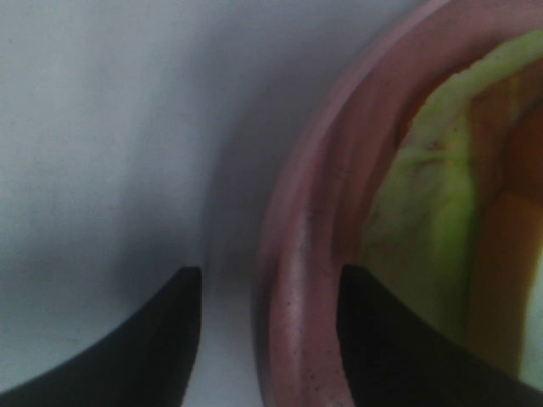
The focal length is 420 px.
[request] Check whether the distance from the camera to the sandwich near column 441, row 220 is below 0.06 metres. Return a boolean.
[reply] false
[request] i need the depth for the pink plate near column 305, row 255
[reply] 0.135 metres
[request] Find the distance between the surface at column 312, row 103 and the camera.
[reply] 0.140 metres
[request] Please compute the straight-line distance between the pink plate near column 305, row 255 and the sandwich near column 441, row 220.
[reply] 0.043 metres
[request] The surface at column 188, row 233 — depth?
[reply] 0.133 metres
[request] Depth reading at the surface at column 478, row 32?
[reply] 0.132 metres
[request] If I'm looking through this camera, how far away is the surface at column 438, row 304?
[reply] 0.135 metres
